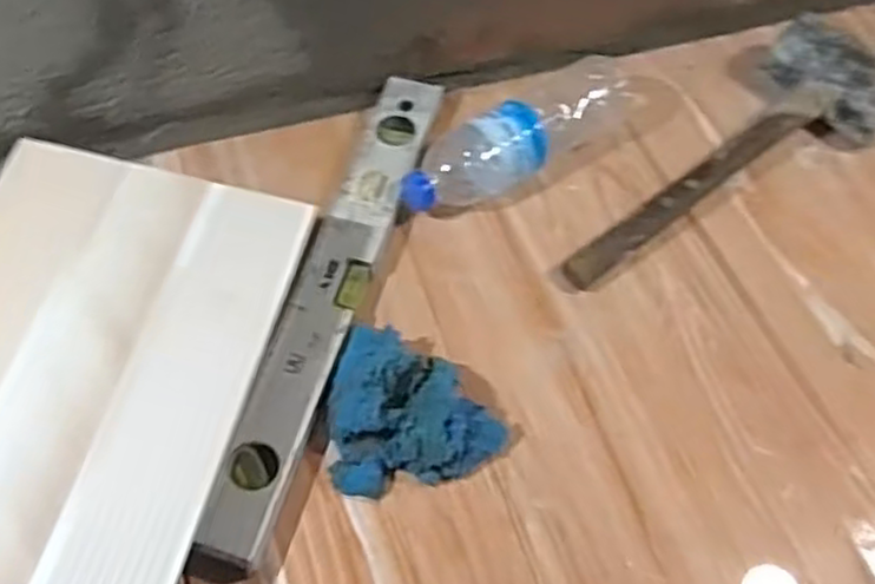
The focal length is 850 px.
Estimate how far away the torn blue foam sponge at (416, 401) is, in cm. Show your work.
Edges: (322, 429), (509, 429)
Actual size ~ 12.8 cm
Apparent size = 509 - 322 = 187 px
Distance = focal length * actual size / apparent size = 850 * 12.8 / 187 = 58.2 cm
